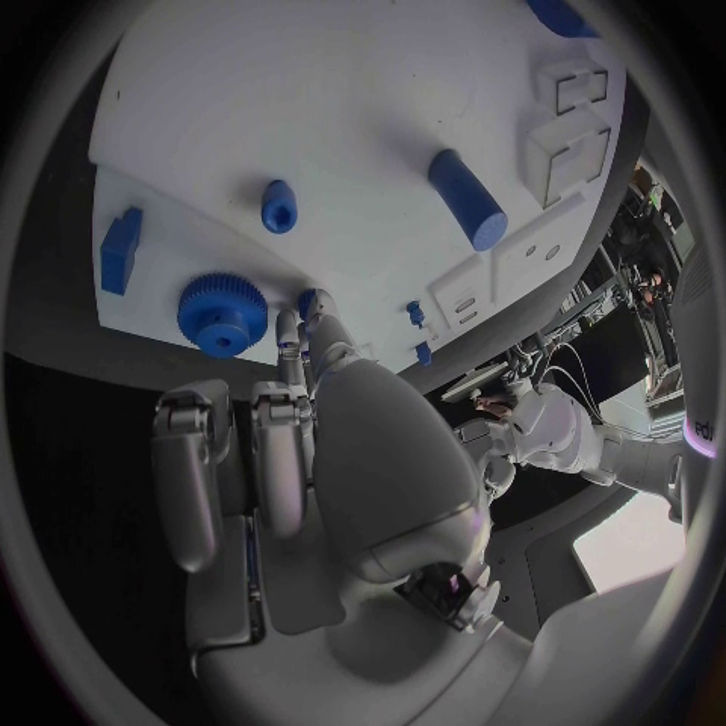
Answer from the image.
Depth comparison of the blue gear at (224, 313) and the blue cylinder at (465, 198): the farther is the blue gear.
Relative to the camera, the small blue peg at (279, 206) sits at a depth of 58 millimeters.
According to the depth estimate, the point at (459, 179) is 61 millimeters from the camera.
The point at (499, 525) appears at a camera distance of 2230 millimeters.
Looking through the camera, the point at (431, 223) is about 105 millimeters away.
